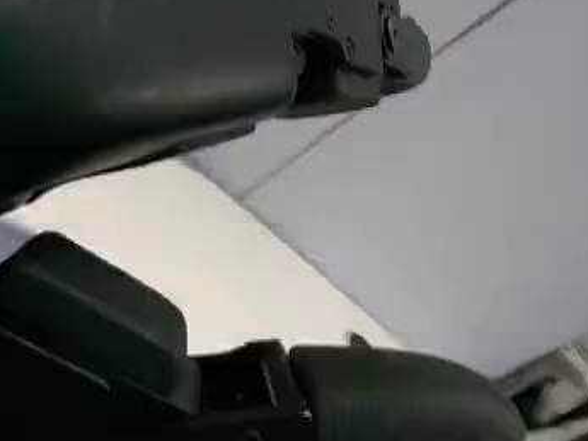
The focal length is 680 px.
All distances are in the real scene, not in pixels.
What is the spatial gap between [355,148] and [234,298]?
16.6 cm

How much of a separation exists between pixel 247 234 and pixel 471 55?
21.6 centimetres

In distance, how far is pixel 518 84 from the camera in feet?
1.69

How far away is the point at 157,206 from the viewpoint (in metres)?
0.45

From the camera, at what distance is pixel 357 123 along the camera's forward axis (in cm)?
53.0

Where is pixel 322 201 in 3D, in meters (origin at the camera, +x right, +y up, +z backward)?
(0.024, 0.015, -0.569)

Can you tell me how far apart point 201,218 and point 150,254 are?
0.09 metres

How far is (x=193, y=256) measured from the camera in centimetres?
44.9

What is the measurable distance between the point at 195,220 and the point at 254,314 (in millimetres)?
79

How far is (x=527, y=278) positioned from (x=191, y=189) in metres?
0.32

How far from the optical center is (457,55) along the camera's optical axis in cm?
50.1

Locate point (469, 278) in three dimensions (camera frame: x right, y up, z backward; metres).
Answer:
(0.163, -0.054, -0.618)

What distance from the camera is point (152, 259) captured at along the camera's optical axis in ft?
1.33

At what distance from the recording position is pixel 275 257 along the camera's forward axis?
557mm

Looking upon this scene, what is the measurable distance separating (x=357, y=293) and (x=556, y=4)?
11.51 inches

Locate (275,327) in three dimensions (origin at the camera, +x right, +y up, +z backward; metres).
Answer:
(-0.013, -0.078, -0.481)

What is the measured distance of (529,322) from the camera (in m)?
0.65

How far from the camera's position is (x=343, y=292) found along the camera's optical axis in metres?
0.62
